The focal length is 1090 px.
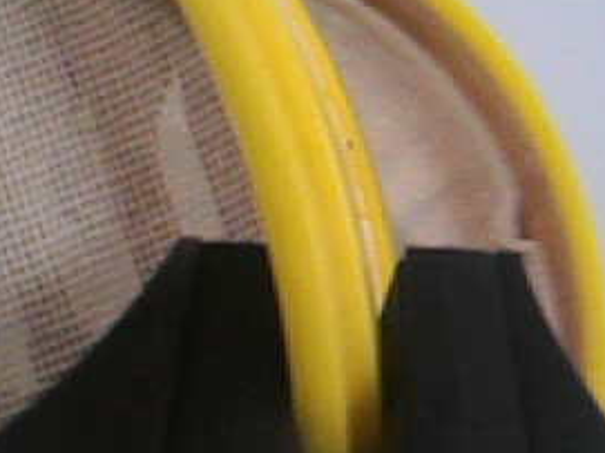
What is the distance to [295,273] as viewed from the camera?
96 millimetres

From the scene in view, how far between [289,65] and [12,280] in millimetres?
66

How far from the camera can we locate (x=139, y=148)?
14.4cm

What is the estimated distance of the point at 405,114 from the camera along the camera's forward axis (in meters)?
0.290

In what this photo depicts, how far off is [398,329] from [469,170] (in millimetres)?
191

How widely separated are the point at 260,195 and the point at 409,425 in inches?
0.94

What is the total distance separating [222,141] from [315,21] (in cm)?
16.1

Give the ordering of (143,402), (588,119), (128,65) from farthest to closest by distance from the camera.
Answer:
(588,119), (128,65), (143,402)

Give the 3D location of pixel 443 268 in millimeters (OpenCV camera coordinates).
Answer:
(14, 4, 111)

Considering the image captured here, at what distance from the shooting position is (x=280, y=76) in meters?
0.097

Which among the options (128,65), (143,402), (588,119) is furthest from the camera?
(588,119)

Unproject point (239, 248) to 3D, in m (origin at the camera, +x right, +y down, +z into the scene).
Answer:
(-0.006, 0.002, 0.113)

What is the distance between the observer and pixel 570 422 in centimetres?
8.9

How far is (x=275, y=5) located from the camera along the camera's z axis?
0.326ft

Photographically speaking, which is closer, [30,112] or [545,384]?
[545,384]

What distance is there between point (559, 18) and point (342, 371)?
23.9 cm

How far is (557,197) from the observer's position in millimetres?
275

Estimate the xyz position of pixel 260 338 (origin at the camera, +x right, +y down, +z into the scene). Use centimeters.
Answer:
(-0.4, 1.0, 10.0)

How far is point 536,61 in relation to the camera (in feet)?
1.008

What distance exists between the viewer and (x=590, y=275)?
270 millimetres

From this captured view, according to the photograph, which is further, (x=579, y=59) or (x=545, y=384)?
(x=579, y=59)

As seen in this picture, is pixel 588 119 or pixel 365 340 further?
pixel 588 119

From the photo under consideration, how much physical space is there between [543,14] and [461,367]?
0.235 meters
